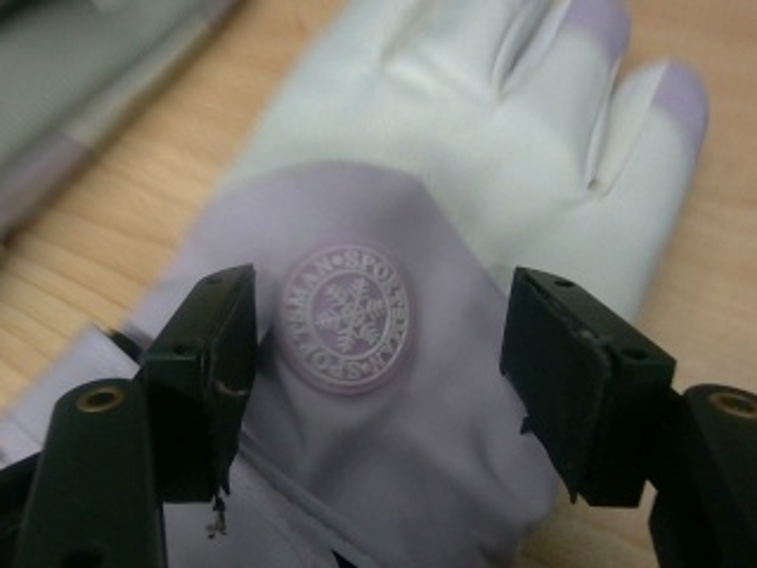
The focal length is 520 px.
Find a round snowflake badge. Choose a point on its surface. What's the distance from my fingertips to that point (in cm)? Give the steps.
Where the fingertips would meet: at (371, 313), depth ≈ 11.2 cm
Round snowflake badge: at (346, 313), depth ≈ 11.9 cm
Forward = object depth - fingertip depth = 11.9 - 11.2 = 0.7 cm
Right of the fingertips ≈ -0.5 cm
Down from the fingertips ≈ 0.0 cm
Distance = √(forward² + right² + down²) = √(0.7² + (-0.5)² + 0.0²) = 0.9 cm
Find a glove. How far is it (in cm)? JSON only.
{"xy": [455, 159], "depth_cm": 15.3}
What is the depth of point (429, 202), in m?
0.139
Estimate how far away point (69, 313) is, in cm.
14.9
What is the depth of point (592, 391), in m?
0.070
